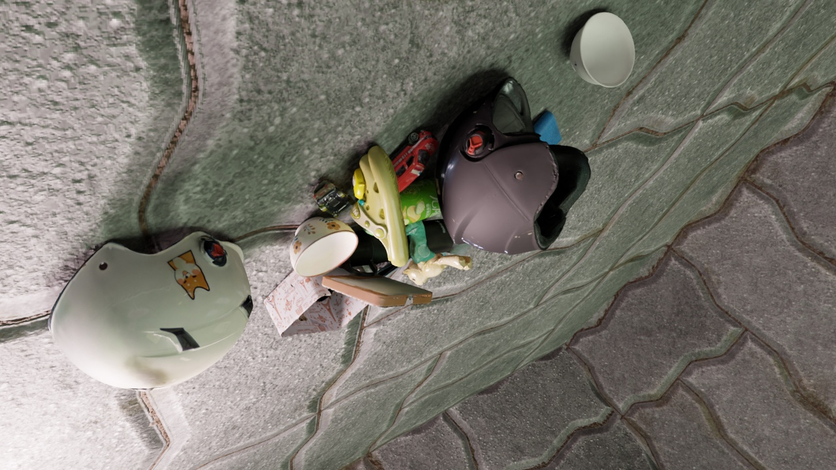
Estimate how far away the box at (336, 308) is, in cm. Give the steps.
Edge pixels: (268, 312), (431, 293)
True span across the view ≈ 29.7 cm
Span in pixels = sqrt((431 - 268)^2 + (312 - 293)^2) = 164 px
Focal length ≈ 600 px
Depth = focal length * true span / span in pixels = 600 * 29.7 / 164 = 108.7 cm
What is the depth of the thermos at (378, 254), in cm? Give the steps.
Edge pixels: (349, 257), (453, 247)
True span across the view ≈ 19.5 cm
Span in pixels = sqrt((453 - 349)^2 + (257 - 247)^2) = 104 px
Depth = focal length * true span / span in pixels = 600 * 19.5 / 104 = 112.5 cm
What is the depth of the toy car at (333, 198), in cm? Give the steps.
Edge pixels: (317, 184), (348, 207)
True span across the view ≈ 5.9 cm
Span in pixels = sqrt((348 - 317)^2 + (207 - 184)^2) = 39 px
Depth = focal length * true span / span in pixels = 600 * 5.9 / 39 = 90.8 cm
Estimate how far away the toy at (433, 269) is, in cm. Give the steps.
Edge pixels: (407, 276), (469, 256)
True span across the view ≈ 13.9 cm
Span in pixels = sqrt((469 - 407)^2 + (276 - 256)^2) = 65 px
Depth = focal length * true span / span in pixels = 600 * 13.9 / 65 = 128.3 cm
